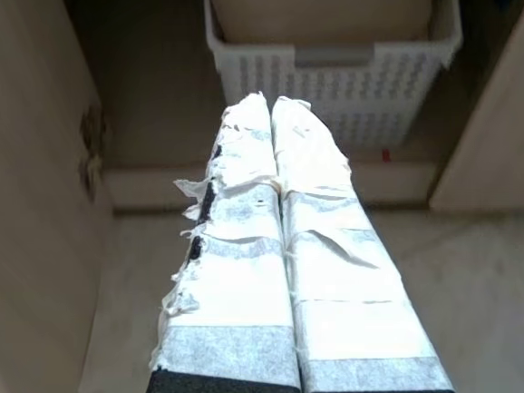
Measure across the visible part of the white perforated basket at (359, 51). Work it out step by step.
Real size ≈ 25.0 cm
Edge pixels: (224, 90), (460, 23)
Apparent size = sqrt((460 - 224)^2 + (90 - 23)^2) = 245 px
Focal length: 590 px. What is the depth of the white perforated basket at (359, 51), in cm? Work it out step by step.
Distance from the camera = focal length * real size / apparent size = 590 * 25.0 / 245 = 60.2 cm
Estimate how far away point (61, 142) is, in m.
0.563
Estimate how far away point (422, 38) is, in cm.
64.8
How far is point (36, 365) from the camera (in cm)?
52.7
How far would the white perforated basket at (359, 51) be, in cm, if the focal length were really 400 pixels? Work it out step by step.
Distance from the camera = focal length * real size / apparent size = 400 * 25.0 / 245 = 40.8 cm
